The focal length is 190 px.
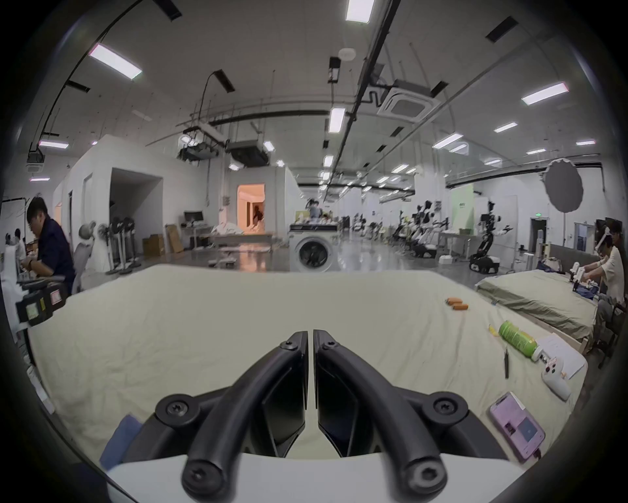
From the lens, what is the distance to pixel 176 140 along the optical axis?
5.158m

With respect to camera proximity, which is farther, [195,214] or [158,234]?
[195,214]

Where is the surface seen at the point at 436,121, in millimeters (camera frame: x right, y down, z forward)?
(4916, -5212, 5166)

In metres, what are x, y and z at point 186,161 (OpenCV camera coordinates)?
(-4.441, -3.126, 4.966)

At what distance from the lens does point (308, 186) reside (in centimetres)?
799.0

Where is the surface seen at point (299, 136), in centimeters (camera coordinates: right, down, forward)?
(-69.4, -554.3, 781.0)

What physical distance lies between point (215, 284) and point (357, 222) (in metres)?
7.563

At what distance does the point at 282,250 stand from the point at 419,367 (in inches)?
216.13

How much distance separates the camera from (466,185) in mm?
3801

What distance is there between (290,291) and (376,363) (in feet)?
1.671

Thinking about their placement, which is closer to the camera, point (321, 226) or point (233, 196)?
point (321, 226)

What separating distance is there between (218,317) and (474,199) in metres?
5.762

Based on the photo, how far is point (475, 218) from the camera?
3638 mm

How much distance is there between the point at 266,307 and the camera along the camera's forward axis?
63.8 centimetres

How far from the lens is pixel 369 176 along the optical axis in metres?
7.871

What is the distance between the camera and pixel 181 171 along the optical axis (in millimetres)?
4802

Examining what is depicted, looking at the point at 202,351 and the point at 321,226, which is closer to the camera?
the point at 202,351

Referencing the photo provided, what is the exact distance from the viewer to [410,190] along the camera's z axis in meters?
7.600

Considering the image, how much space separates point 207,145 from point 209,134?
45.09 inches

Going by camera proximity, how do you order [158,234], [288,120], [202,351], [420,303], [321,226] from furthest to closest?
[288,120] > [158,234] > [321,226] > [420,303] > [202,351]

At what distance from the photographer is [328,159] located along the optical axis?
7334 millimetres

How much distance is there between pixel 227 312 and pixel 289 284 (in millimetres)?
369

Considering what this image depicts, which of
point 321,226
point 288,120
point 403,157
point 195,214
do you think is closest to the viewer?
point 321,226
